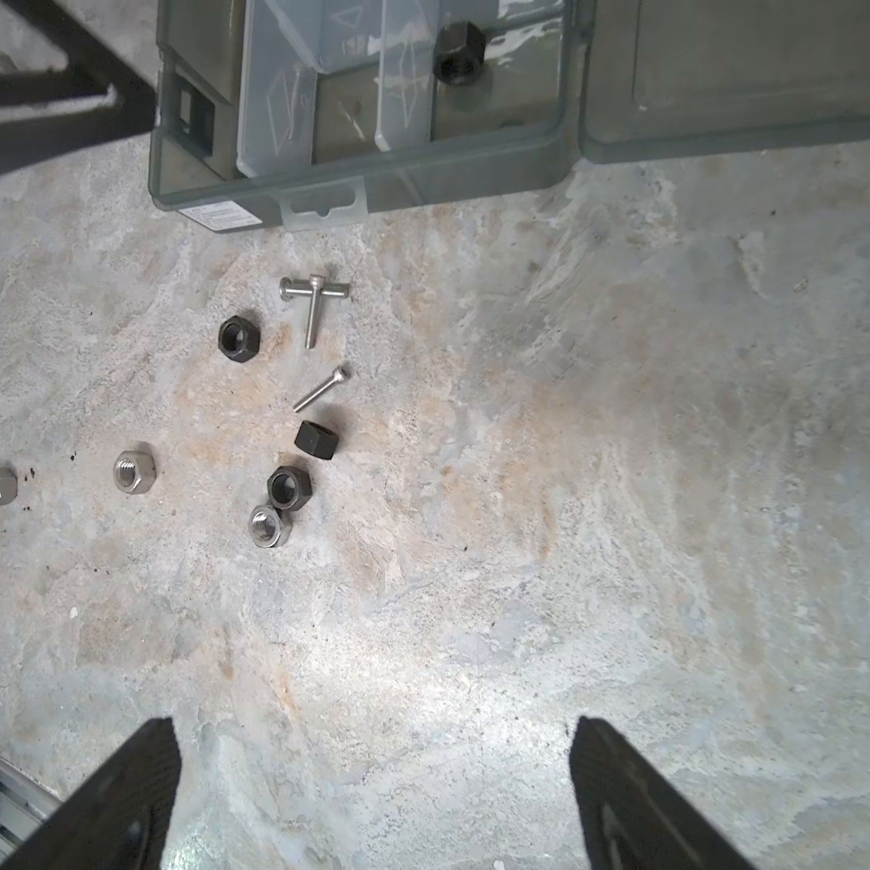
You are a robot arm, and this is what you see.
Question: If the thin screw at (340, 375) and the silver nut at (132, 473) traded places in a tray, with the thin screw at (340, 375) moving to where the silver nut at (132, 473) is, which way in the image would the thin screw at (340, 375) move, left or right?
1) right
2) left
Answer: 2

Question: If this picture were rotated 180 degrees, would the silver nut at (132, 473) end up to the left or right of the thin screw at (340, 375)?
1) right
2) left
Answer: 1

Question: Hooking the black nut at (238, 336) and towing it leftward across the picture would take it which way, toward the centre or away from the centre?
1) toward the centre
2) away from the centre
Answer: 2

